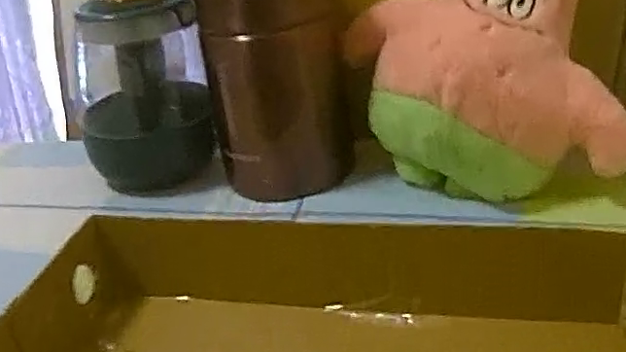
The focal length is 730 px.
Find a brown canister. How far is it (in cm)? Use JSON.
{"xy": [269, 14], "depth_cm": 50.4}
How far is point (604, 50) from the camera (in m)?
0.579
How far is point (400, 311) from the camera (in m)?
0.439
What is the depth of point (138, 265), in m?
0.457
